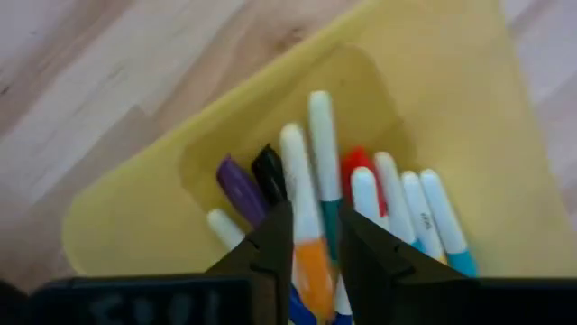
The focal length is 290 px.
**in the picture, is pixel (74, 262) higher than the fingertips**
No

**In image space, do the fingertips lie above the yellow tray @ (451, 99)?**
No

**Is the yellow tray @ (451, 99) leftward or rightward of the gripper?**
Right

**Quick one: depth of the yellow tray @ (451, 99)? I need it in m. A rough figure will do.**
~0.15 meters

